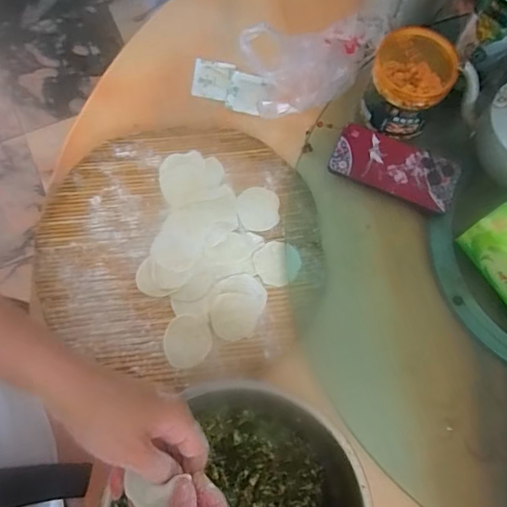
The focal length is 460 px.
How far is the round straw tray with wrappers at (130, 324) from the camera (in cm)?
58.8
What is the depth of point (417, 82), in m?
0.55
